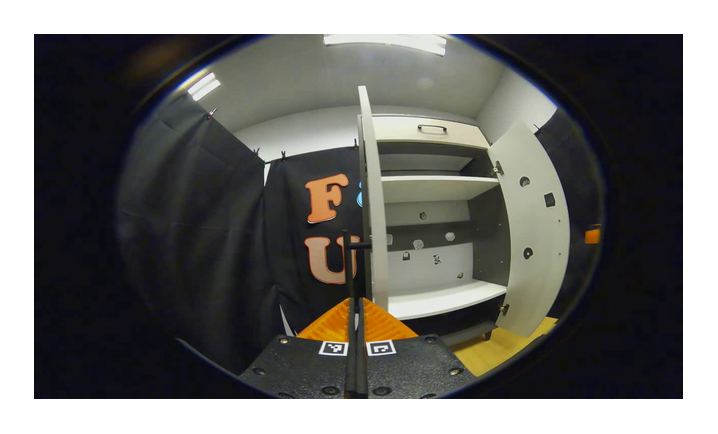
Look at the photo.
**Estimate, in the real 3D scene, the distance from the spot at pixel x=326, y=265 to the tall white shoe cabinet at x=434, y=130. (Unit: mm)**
roughly 421 mm

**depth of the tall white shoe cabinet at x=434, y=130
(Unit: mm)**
roughly 189 mm

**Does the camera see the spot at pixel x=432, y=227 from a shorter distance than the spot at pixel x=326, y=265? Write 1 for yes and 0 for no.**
1

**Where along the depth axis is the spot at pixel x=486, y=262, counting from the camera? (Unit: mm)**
roughly 217 mm

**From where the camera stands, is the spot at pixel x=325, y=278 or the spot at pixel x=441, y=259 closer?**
the spot at pixel x=441, y=259

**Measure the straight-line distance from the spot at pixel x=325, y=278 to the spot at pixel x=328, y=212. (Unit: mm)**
roughly 207 mm

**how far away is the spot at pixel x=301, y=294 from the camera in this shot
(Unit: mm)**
roughly 418 mm

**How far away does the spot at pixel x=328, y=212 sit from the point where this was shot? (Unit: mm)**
roughly 424 mm

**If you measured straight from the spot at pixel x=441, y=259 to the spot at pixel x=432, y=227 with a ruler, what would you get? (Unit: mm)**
roughly 75 mm

